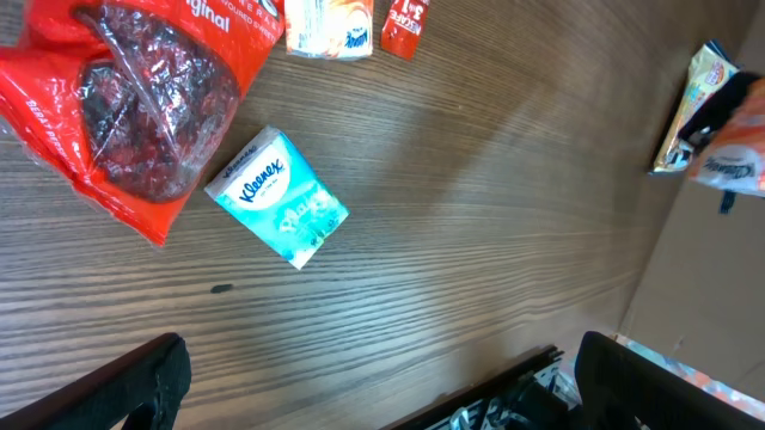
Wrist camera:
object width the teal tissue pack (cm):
5
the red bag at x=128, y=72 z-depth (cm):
14
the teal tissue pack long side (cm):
7
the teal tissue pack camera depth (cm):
21
